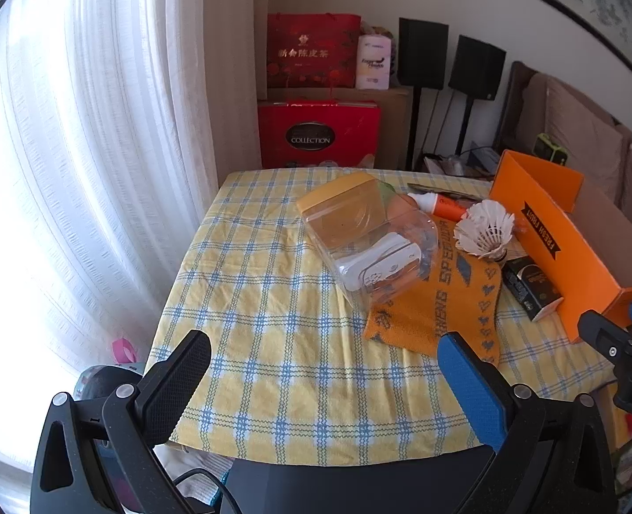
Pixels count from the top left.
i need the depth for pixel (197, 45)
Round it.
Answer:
approx. 10 inches
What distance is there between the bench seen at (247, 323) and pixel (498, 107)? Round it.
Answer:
approx. 49 inches
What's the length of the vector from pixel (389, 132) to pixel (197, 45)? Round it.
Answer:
approx. 22 inches
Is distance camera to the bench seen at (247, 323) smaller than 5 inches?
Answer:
nope
